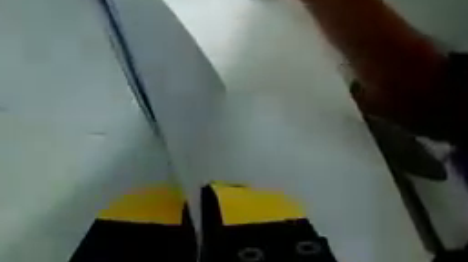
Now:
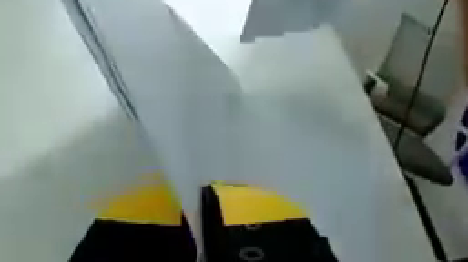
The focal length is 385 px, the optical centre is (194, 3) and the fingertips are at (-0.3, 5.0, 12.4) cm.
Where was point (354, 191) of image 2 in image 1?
[348, 191]
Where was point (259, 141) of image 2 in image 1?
[255, 142]
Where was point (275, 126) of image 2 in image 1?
[270, 128]
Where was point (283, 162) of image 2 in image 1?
[278, 169]
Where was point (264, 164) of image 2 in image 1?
[262, 165]
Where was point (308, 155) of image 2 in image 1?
[302, 161]
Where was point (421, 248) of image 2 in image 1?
[413, 244]
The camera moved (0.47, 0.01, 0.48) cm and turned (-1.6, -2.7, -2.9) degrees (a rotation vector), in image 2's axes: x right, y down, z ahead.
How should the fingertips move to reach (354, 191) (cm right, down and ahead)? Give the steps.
Same point in image 1: (348, 191)
Lens distortion: too large to triangulate
Depth ≈ 24.4 cm
Right of the camera ≈ 11.9 cm
Down from the camera ≈ 14.1 cm
Offset = (right, down, depth) - fingertips = (11.9, 14.1, 24.4) - (-0.3, 5.0, 12.4) = (12.2, 9.1, 12.0) cm
Would closing now pinch that exact spot? no
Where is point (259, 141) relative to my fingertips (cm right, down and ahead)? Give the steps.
Same point in image 1: (255, 142)
Lens distortion: small
Corrected for the turn = (255, 142) rotated by (1.6, 2.7, 2.9) degrees = (266, 134)
Shift in x = 266 - 259 = 7 px, too small to triangulate
Depth ≈ 26.7 cm
Right of the camera ≈ 4.8 cm
Down from the camera ≈ 10.1 cm
Offset = (right, down, depth) - fingertips = (4.8, 10.1, 26.7) - (-0.3, 5.0, 12.4) = (5.1, 5.1, 14.3) cm
Would closing now pinch that exact spot? no
